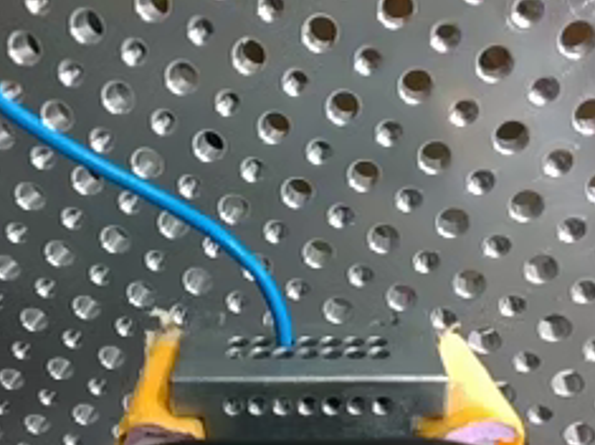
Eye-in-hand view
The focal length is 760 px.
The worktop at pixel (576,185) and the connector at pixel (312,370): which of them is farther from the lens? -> the worktop
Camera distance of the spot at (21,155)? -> 22.8 centimeters
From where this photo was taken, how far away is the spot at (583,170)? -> 20.3 centimeters
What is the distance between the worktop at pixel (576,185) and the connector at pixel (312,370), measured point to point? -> 12.5 centimeters
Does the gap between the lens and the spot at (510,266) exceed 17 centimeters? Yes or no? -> yes
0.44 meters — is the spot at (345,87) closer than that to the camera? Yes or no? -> yes
